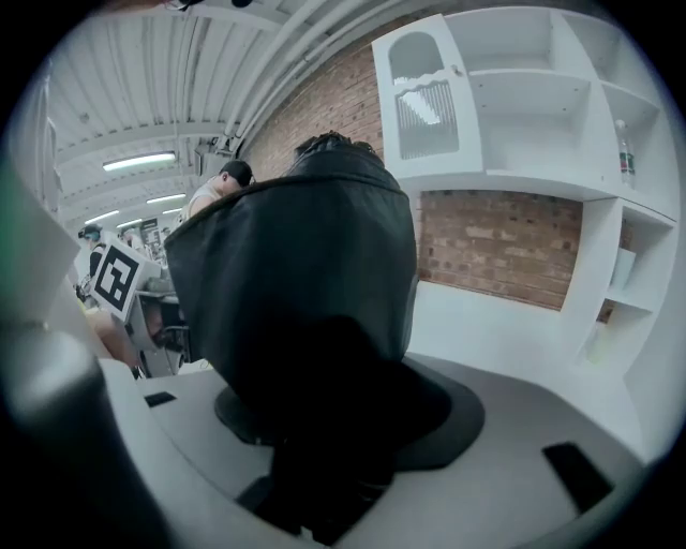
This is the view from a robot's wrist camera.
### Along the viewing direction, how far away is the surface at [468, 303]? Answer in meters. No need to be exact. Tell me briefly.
Roughly 0.57 metres from the viewpoint.

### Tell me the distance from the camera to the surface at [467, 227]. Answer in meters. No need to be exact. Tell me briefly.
That's 0.59 metres.

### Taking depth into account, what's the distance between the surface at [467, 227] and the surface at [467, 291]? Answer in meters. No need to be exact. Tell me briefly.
roughly 0.27 metres

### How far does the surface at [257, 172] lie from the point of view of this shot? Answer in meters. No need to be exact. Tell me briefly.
1.81 metres.

